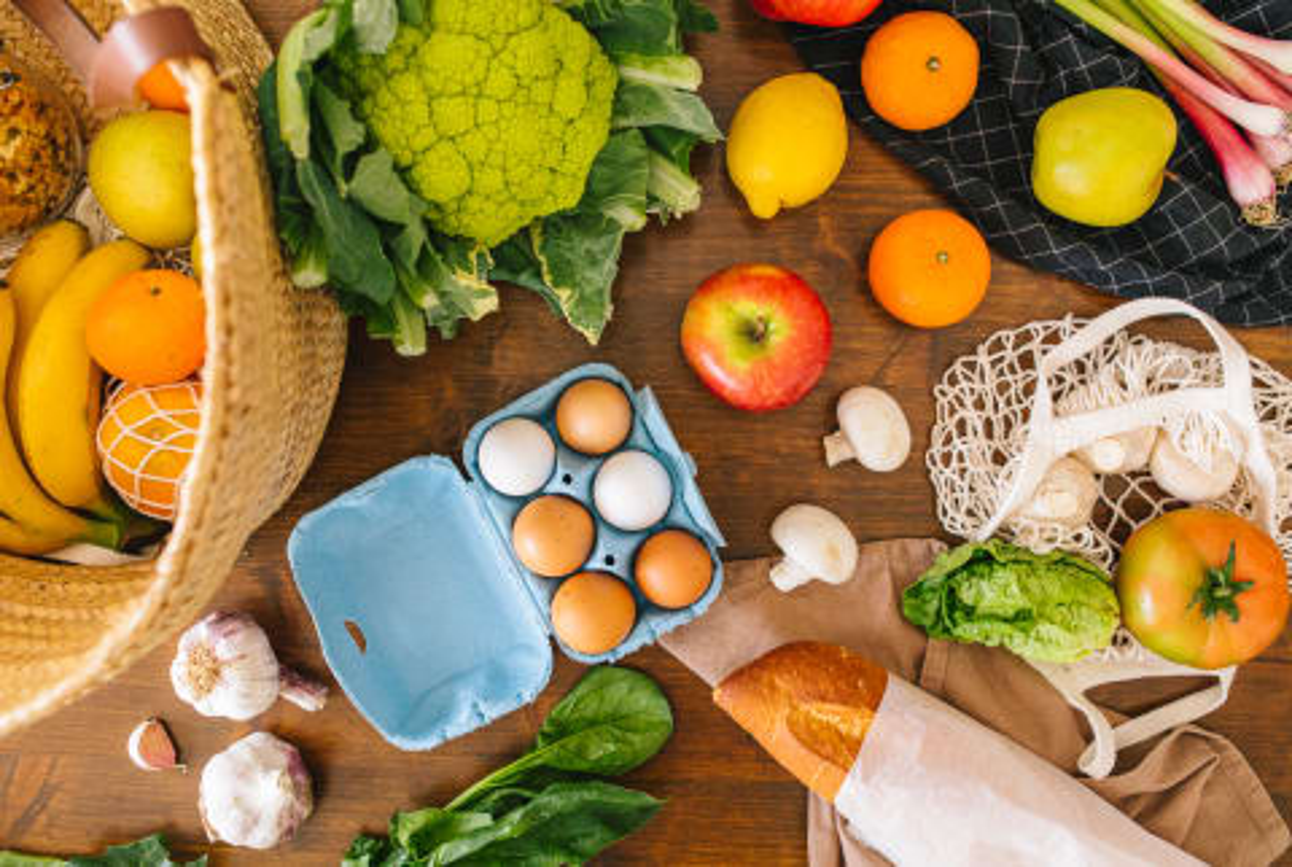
Quick one: is the yellow lemon at x=787, y=144 under 4 centimetres wide?
[1] Yes
[2] No
2
Width of the red apple at x=757, y=335 please.
[1] 8.0 centimetres
[2] 17.1 centimetres
[3] 36.3 centimetres
1
I'd like the distance from the camera to the green leafy vegetable at x=1016, y=601.
[1] 438.1 centimetres
[2] 127.9 centimetres
[3] 236.7 centimetres
[4] 69.1 centimetres
4
How wide do my fingers need to spread to hold the green leafy vegetable at x=1016, y=601?
[1] 5.7 centimetres
[2] 12.0 centimetres
[3] 25.2 centimetres
1
How wide must the gripper open to fit around the crusty bread?
[1] 8.3 centimetres
[2] 1.8 centimetres
[3] 3.9 centimetres
[4] 17.9 centimetres
1
